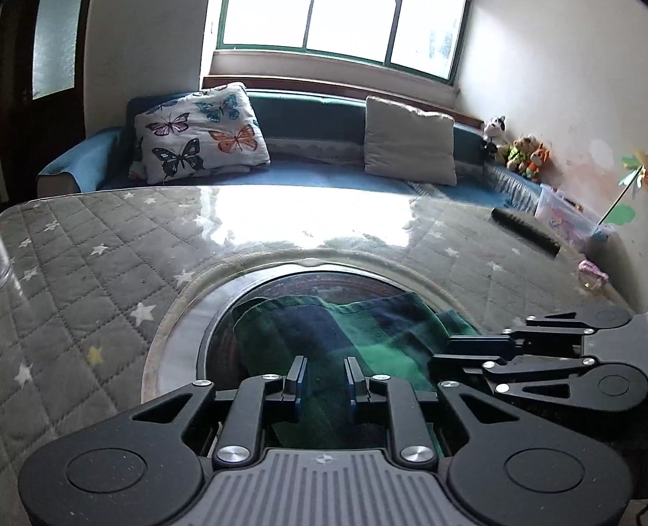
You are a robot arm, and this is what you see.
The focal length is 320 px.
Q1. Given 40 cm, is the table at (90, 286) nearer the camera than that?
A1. yes

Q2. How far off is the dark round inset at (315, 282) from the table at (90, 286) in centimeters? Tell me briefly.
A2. Around 24.1 cm, point to point.

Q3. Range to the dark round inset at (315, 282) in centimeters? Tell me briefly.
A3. I'd estimate 32.6 cm.

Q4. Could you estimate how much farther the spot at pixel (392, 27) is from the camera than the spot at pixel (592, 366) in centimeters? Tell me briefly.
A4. My estimate is 203.9 cm.

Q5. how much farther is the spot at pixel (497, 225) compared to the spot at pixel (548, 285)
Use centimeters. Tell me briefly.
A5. Around 15.6 cm deeper.

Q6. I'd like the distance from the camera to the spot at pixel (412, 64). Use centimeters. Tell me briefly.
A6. 239.7 cm, roughly.

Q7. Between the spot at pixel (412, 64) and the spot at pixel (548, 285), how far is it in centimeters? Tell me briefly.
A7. Roughly 276.3 cm in a straight line.

